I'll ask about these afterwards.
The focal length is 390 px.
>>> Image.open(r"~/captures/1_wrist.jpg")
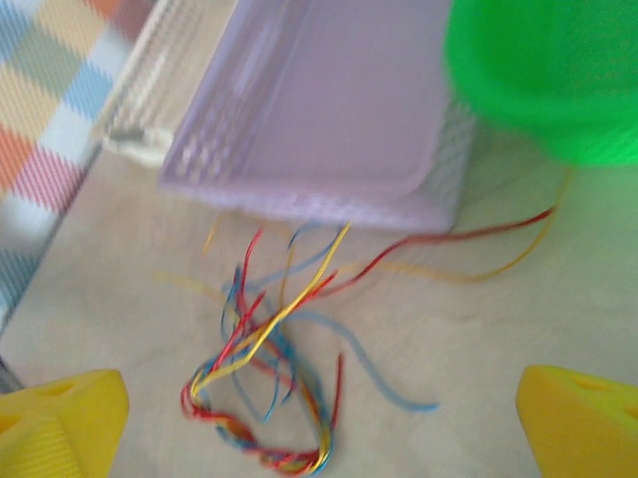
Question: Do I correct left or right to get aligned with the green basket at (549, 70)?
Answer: Right

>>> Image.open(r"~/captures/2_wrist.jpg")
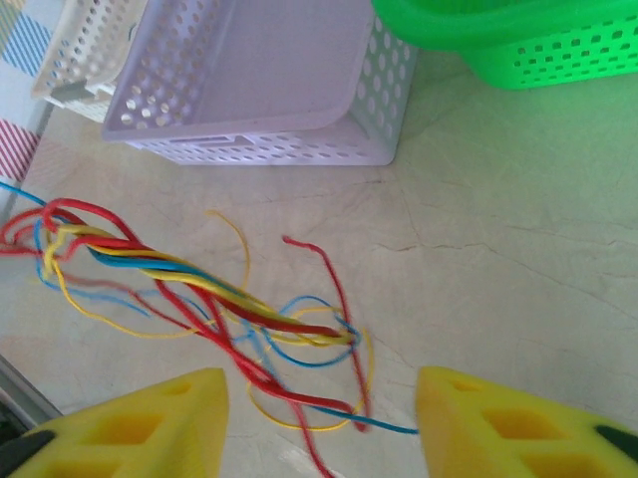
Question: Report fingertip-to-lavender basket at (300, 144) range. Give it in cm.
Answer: 19.8 cm

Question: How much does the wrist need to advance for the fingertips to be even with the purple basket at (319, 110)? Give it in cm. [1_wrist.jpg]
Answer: 34.0 cm

